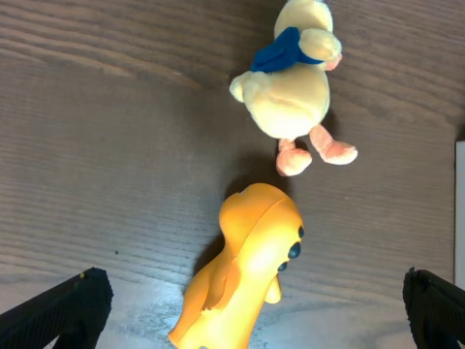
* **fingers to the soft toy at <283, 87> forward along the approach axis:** 16.5 cm.
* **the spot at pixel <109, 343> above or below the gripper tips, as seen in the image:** Below.
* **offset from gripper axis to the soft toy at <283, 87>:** Right by 2.2 cm; up by 2.8 cm.
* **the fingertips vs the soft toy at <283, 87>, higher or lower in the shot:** Lower.
